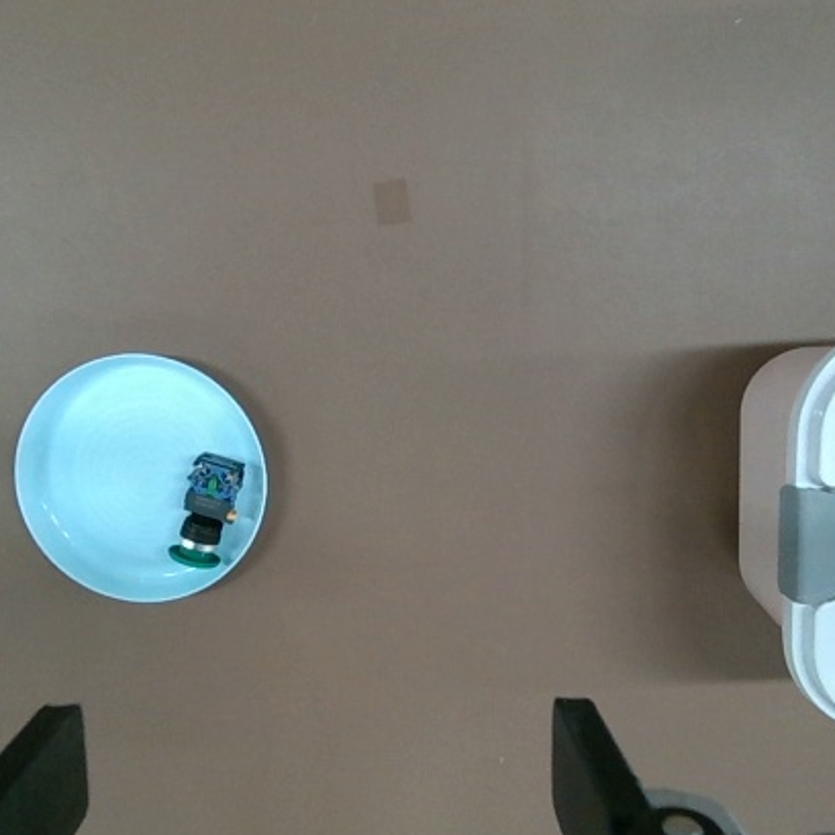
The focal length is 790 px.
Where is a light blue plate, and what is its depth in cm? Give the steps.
Location: (111, 439)
Edge pixels: (51, 387), (231, 568)
Apparent span = √((231 − 51)² + (568 − 387)²) = 255 px
Physical span ≈ 18.4 cm
Distance = focal length × physical span / apparent span = 790 × 18.4 / 255 = 57.0 cm
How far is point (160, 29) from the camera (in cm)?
54.1
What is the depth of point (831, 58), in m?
0.53
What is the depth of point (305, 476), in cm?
58.6
